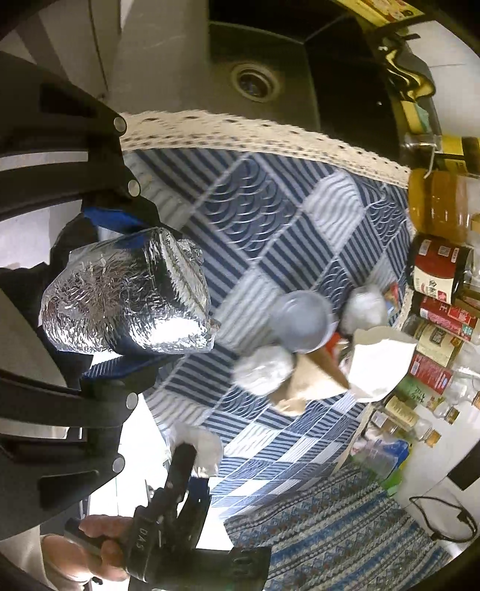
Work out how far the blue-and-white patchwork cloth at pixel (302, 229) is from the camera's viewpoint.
Approximately 0.209 meters.

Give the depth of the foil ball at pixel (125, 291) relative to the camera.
Approximately 0.077 meters.

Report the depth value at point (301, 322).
Approximately 0.203 meters.

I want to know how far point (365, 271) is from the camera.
Approximately 0.262 meters.

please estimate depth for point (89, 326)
Approximately 0.081 meters.

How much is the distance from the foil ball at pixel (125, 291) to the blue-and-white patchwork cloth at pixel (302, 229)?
Approximately 0.181 meters.

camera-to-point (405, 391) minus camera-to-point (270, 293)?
Approximately 0.147 meters.

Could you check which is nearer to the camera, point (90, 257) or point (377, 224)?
Point (90, 257).

